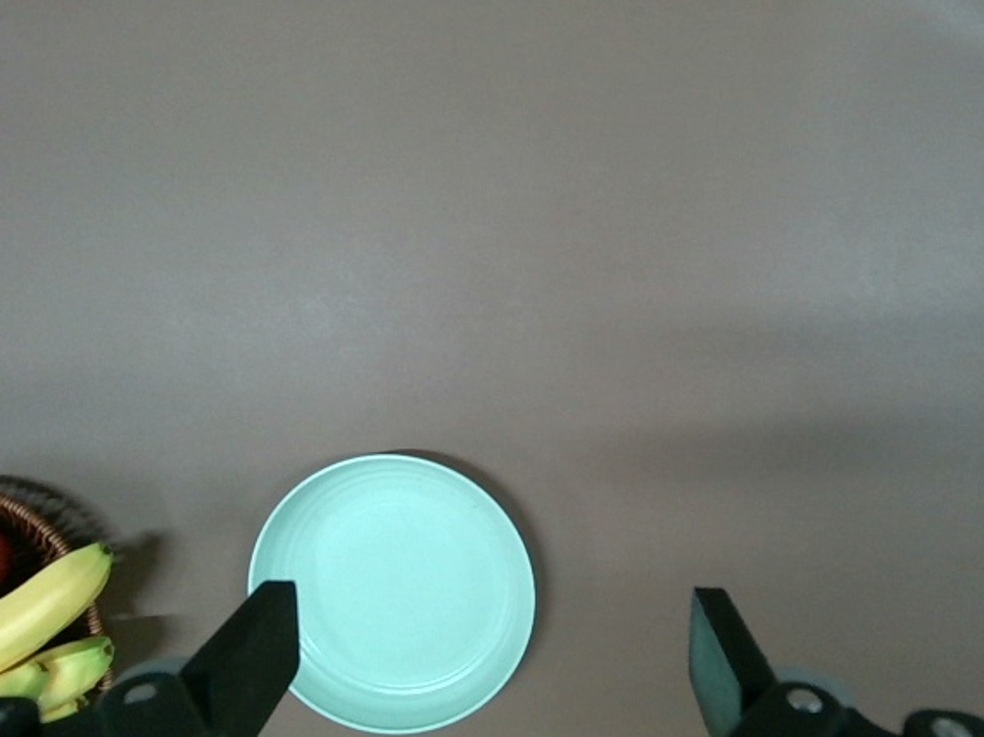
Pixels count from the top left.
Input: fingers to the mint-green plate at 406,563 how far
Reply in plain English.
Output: Distance from the claw tips to the mint-green plate at 406,563 is estimated at 334 millimeters.
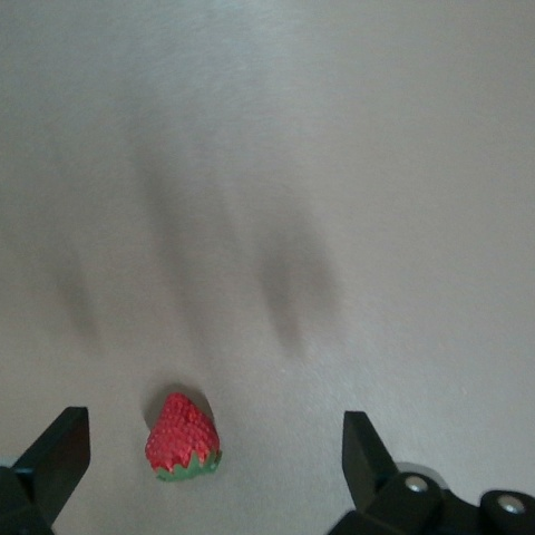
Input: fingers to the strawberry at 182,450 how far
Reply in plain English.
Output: Distance from the claw tips to the strawberry at 182,450 is estimated at 23 millimeters.
